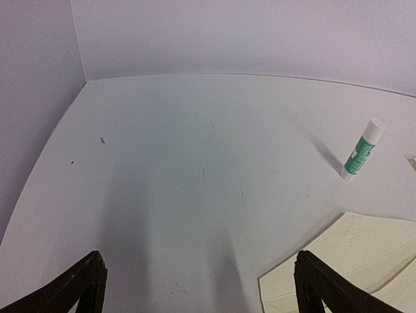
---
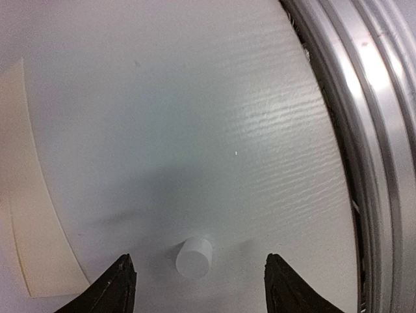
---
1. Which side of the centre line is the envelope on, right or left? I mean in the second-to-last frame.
right
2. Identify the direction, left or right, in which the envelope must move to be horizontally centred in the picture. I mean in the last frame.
right
